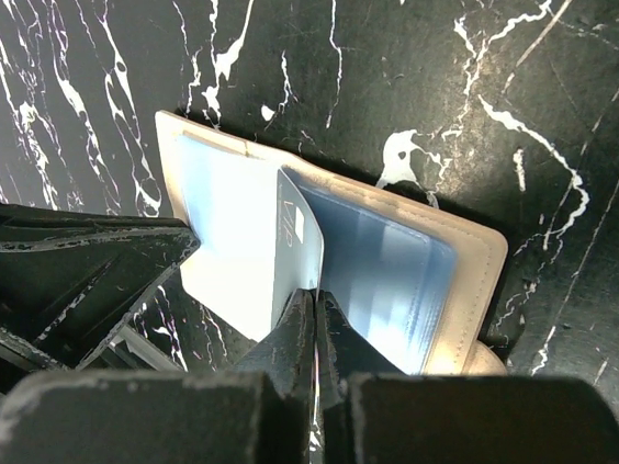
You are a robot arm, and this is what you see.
The distance from the camera to pixel (521,415) comes out to 0.032 metres.
Of pixel (547,43) and pixel (165,166), nearest the camera position is pixel (547,43).
The depth of pixel (544,196) is 0.109 metres.
Checking pixel (549,174) against pixel (143,110), the farther from the camera turns out to be pixel (143,110).
The estimated depth of pixel (258,316) from the camera is 0.211 metres.
Taking depth into account, pixel (544,196) and pixel (165,166) are 0.166 metres apart.
Between pixel (547,43) and pixel (258,316), the distance is 0.162 metres.
